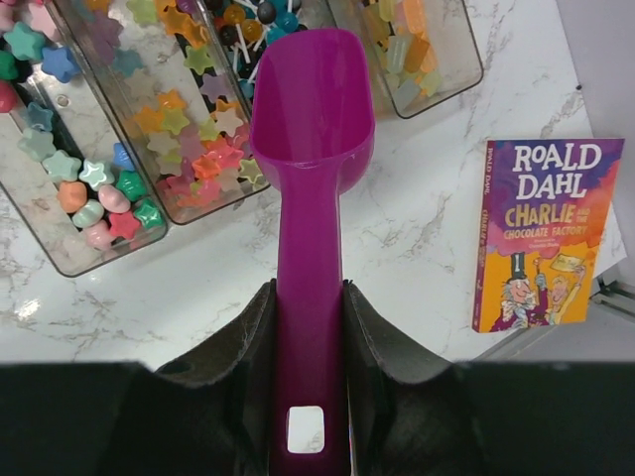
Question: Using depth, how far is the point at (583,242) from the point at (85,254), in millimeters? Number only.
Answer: 472

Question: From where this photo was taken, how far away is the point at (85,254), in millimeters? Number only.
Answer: 312

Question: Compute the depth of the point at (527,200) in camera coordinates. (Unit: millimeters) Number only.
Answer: 377

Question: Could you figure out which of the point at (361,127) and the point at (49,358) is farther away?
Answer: point at (49,358)

